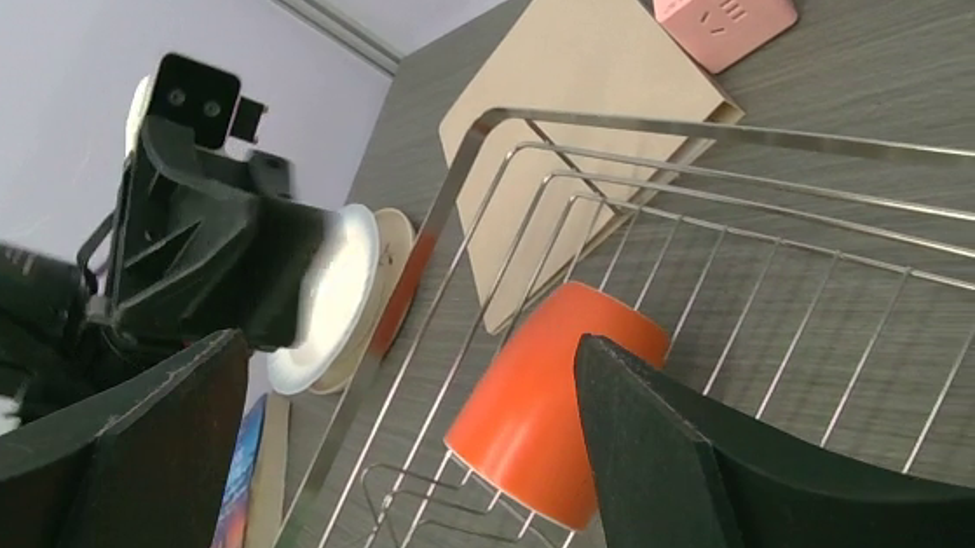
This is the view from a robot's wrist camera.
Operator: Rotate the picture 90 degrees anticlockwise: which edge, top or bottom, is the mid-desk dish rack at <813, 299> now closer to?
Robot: top
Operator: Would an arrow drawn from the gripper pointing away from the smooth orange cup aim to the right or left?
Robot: left
